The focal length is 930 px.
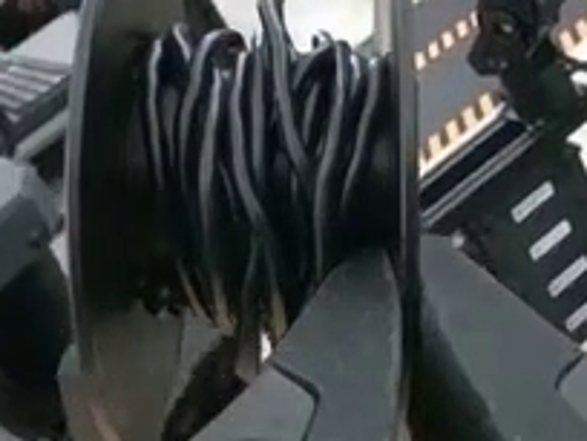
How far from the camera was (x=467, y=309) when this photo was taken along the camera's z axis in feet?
0.276

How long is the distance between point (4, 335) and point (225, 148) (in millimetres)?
171

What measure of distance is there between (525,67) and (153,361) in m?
0.714

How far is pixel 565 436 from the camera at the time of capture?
0.063 m

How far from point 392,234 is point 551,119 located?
2.458 ft

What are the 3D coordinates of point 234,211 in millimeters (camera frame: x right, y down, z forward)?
(-8, -1, 127)

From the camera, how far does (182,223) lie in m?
0.135

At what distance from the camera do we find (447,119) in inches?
99.27

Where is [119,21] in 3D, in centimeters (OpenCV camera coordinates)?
(-2.4, -2.8, 12.9)

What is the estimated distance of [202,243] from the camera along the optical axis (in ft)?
0.432

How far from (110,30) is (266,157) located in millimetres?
28

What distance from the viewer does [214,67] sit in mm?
129

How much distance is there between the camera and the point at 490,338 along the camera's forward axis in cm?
7.9

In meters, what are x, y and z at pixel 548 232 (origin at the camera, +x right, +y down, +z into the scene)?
(0.226, 0.009, 0.827)

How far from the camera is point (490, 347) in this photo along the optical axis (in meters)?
0.077

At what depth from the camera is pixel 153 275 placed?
0.139 meters

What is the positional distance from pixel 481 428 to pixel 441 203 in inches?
29.47
